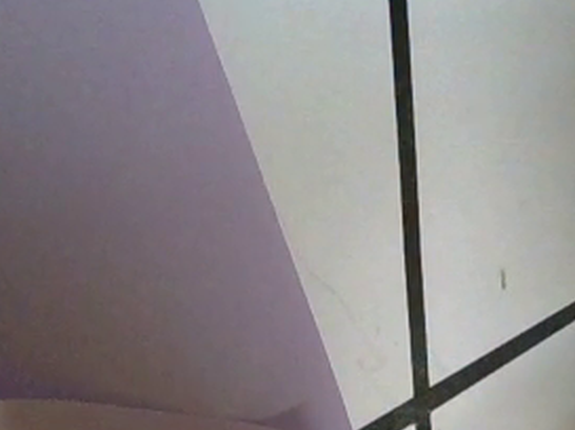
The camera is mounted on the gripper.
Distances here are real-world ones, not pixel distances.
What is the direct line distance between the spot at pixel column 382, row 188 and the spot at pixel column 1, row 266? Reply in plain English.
I'd say 0.05 m.
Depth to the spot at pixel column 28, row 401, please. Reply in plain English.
The depth is 0.08 m.
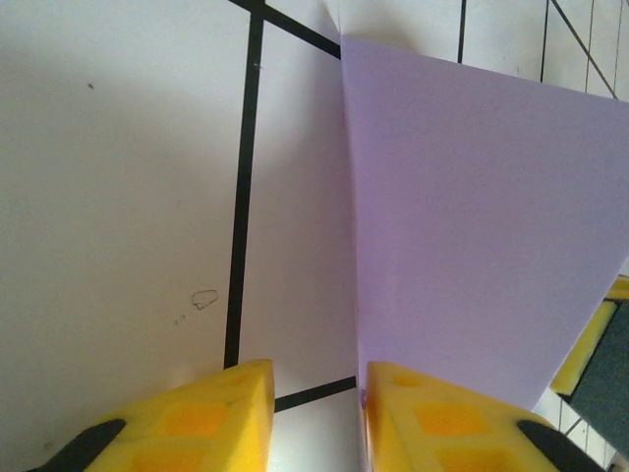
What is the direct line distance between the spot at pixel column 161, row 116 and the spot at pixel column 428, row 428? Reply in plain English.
I'd say 0.08 m.
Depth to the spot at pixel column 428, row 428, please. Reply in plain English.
The depth is 0.07 m.
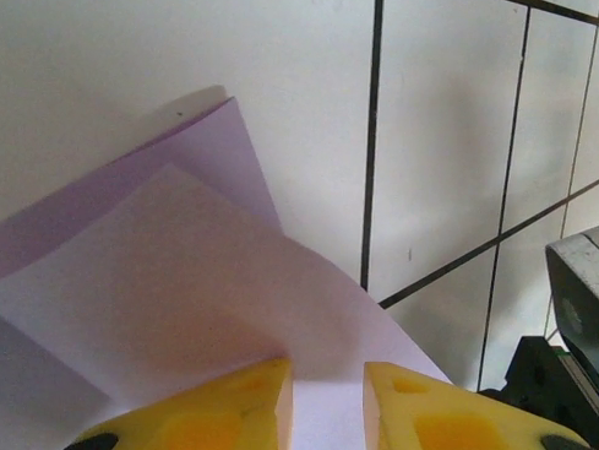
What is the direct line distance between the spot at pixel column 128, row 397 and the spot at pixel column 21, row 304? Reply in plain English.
I'd say 0.03 m.
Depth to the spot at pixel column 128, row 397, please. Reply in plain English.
The depth is 0.09 m.
